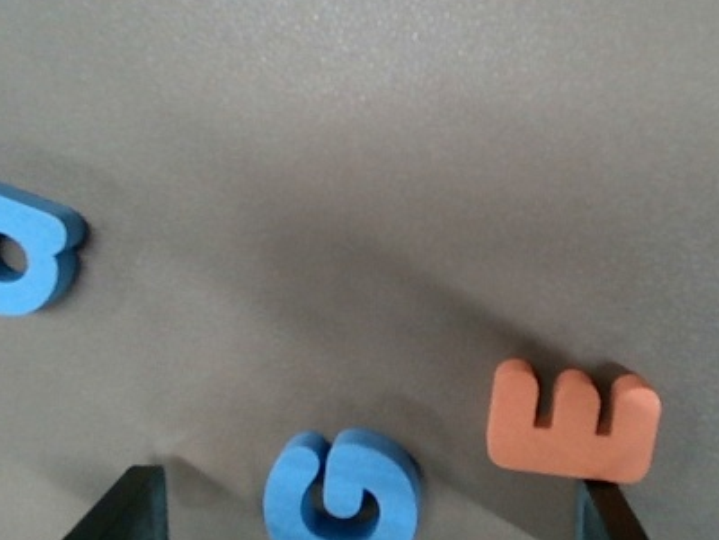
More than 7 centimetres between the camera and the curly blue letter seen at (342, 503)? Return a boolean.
true

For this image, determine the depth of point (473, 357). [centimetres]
14.0 centimetres

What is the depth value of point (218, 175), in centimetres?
14.0 centimetres

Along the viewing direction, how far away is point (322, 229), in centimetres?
13.9 centimetres

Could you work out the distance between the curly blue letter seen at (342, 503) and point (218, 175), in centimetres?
7.1 centimetres

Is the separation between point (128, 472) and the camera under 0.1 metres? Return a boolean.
false

